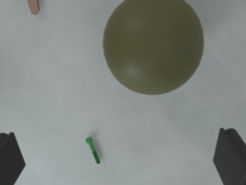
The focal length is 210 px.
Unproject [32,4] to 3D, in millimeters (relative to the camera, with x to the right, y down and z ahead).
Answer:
(-63, -61, 156)

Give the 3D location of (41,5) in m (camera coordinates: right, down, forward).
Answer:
(-0.057, -0.061, 0.159)

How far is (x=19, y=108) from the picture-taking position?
197 millimetres

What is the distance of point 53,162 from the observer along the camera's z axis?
0.221 meters

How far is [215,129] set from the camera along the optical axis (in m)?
0.189

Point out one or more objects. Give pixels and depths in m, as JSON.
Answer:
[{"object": "bolt", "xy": [93, 150], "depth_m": 0.204}, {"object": "ball", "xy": [153, 42], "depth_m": 0.102}]

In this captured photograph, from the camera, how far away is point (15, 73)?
0.599 ft

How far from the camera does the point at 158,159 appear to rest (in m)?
0.209

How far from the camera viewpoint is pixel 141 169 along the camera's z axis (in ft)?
0.711

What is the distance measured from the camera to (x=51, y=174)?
0.752 feet

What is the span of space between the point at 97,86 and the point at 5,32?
79mm

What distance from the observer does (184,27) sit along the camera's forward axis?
10.4 cm

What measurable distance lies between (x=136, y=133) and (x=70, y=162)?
0.258 feet
